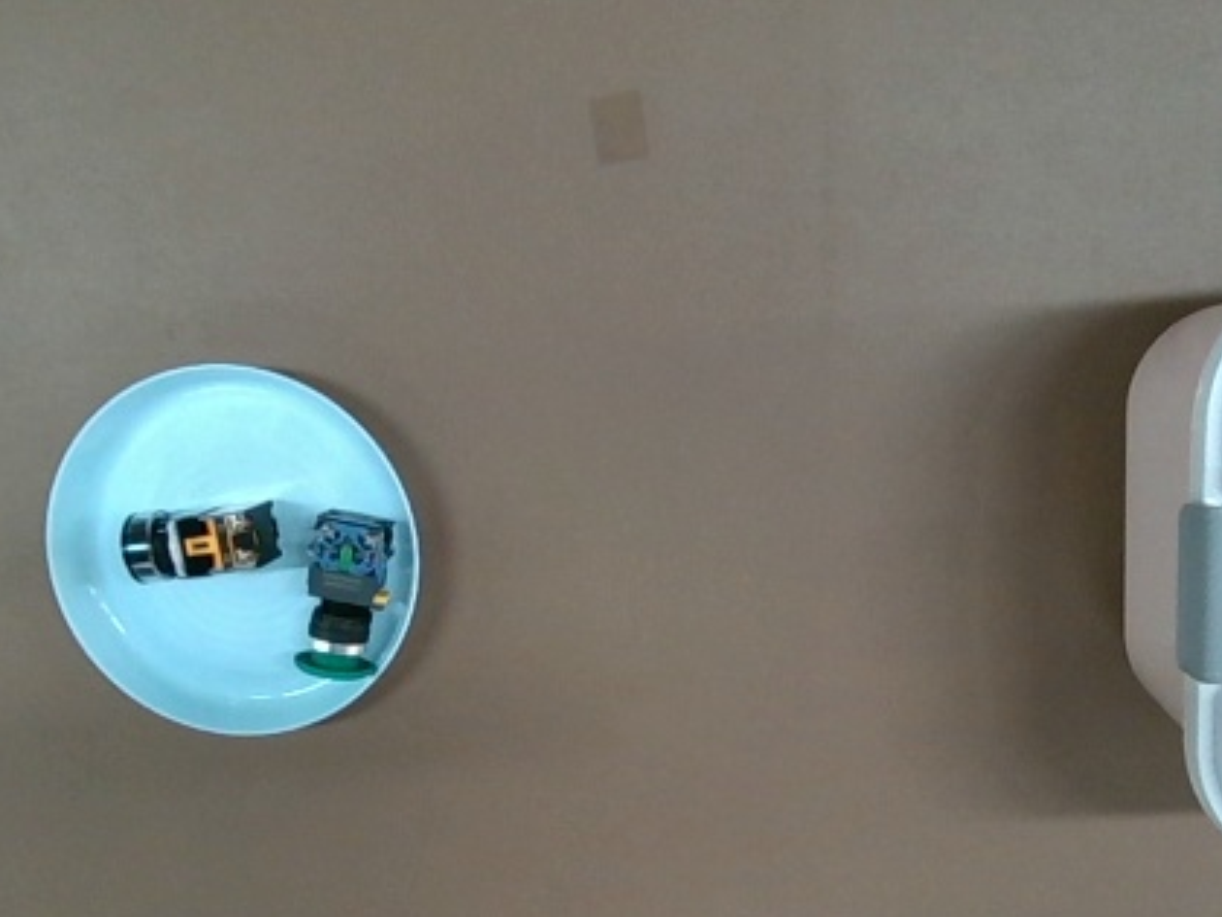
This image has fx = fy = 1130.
Bucketing x into two bins where bin 0 is the right half, which does the light blue plate at (146, 659) fall in, column 0 or column 1?
=> column 1
Would turning the camera right swing it toward or away from the light blue plate at (146, 659)?
=> away from
